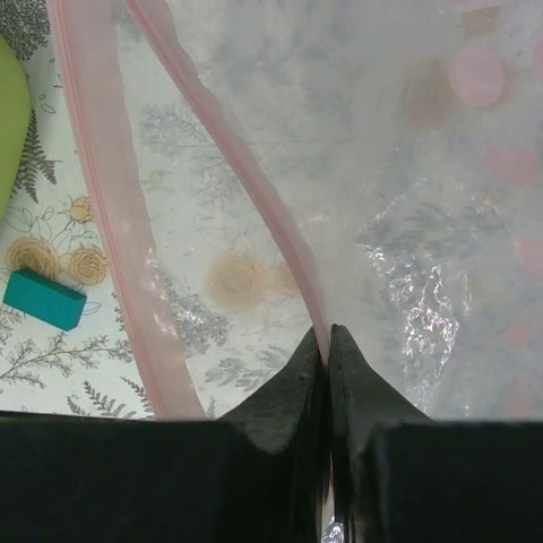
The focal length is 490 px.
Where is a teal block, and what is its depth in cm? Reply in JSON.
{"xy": [39, 296], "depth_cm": 33.4}
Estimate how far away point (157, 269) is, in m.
0.337
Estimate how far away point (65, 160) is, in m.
0.327
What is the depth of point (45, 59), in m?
0.314
